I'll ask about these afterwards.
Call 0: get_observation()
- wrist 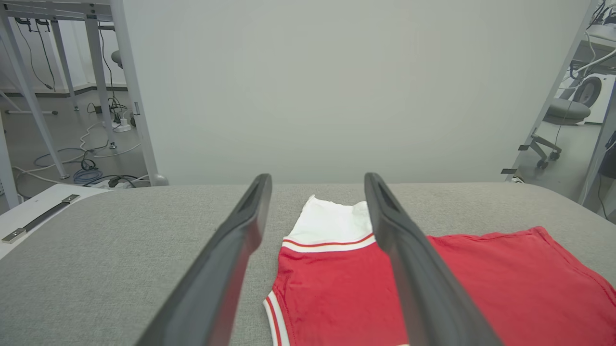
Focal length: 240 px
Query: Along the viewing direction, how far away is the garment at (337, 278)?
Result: Somewhere near 27.6 centimetres.
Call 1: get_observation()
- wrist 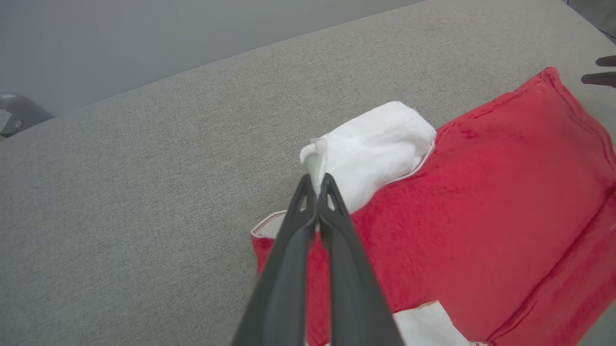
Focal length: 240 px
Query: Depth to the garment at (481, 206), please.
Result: About 22.9 centimetres from the camera.
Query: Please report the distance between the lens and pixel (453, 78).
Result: Roughly 29.5 centimetres.
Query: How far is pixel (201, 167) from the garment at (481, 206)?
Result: Roughly 27.8 centimetres in a straight line.
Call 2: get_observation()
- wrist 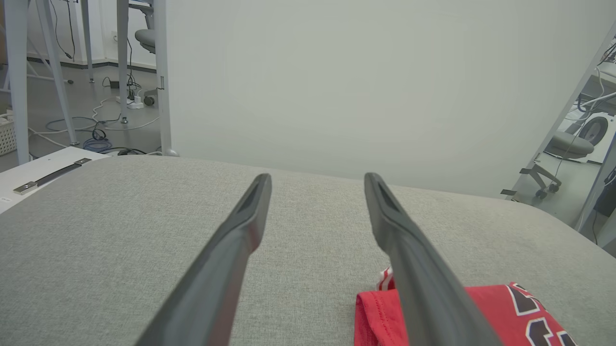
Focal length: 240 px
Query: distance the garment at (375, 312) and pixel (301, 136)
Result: Best guess: 54.6 centimetres.
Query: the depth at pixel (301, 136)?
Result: It's 70.6 centimetres away.
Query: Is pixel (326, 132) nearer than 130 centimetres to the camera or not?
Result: yep
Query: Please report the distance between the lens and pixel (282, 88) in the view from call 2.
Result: Looks like 63.9 centimetres.
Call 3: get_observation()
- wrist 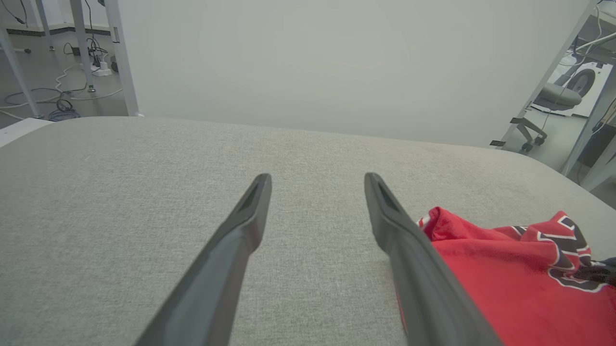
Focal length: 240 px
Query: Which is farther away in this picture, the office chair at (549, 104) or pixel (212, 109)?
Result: the office chair at (549, 104)
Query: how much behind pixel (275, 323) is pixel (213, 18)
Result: 35.7 centimetres behind.
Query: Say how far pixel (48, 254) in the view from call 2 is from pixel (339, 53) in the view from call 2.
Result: 63.6 centimetres
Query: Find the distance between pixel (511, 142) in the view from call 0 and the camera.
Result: Approximately 77.0 centimetres.
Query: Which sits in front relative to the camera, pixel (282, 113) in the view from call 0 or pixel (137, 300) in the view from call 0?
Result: Pixel (137, 300) in the view from call 0 is nearer.
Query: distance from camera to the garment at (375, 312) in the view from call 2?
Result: Somewhere near 21.3 centimetres.
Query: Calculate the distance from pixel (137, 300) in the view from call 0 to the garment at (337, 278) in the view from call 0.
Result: approx 21.7 centimetres
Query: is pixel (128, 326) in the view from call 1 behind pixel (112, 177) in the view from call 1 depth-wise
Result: nope
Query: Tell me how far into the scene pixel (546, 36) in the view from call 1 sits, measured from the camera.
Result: The camera is 36.0 centimetres from pixel (546, 36) in the view from call 1.
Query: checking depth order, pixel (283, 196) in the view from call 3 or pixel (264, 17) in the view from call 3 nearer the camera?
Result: I'd say pixel (283, 196) in the view from call 3.
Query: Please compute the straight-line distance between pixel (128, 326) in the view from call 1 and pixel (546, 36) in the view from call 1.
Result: 65.0 centimetres or so.
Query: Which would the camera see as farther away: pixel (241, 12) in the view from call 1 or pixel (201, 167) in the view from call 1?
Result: Looks like pixel (241, 12) in the view from call 1.
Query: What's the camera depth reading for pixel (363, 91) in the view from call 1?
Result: Close to 27.7 centimetres.
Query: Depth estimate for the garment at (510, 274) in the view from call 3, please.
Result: Close to 21.8 centimetres.
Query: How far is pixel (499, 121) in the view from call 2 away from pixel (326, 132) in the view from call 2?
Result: My estimate is 53.6 centimetres.
